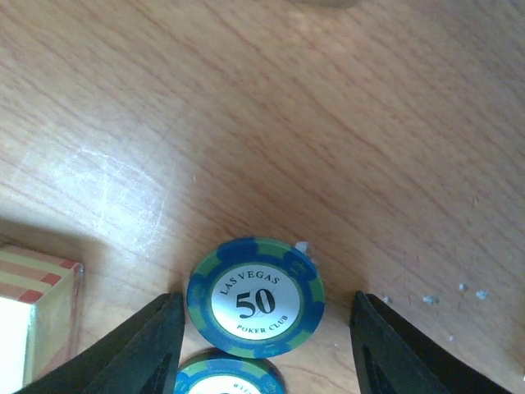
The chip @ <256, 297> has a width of 4.0 cm.
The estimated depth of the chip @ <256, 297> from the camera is 9.3 cm.
